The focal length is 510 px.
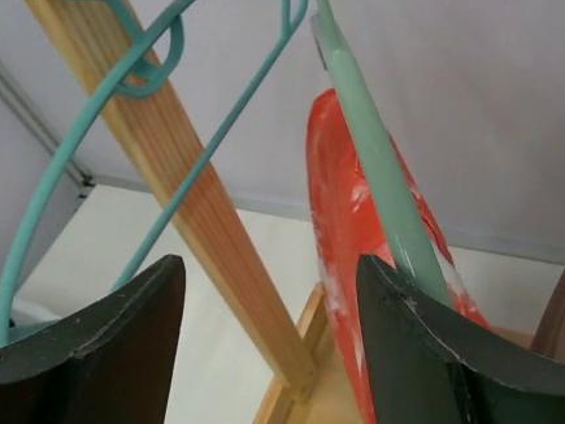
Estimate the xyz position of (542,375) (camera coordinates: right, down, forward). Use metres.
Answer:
(0.035, 0.022, 0.069)

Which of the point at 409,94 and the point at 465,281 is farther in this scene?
the point at 465,281

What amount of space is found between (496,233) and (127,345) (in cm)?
66.0

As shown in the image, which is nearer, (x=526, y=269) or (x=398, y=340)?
(x=398, y=340)

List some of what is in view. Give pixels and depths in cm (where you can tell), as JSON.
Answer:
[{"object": "empty teal hanger", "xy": [57, 160]}, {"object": "slanted wooden post", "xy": [205, 207], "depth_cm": 36.9}, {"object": "pale green hanger", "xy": [373, 154]}]

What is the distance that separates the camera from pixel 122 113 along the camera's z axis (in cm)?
28.3

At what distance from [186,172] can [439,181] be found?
39.6 cm

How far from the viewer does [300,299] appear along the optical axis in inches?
27.89

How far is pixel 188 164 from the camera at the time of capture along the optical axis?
343mm

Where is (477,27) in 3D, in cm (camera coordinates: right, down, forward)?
(18.0, -17.0, 46.2)

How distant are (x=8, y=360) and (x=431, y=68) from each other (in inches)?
19.98

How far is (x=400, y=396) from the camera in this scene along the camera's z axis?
0.100m

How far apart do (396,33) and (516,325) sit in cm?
36.8

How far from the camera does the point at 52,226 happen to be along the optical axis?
977mm

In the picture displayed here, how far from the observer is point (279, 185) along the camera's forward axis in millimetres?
794

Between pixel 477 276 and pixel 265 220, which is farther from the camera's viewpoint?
pixel 265 220

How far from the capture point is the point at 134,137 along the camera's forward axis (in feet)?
0.968

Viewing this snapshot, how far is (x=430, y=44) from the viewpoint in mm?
494
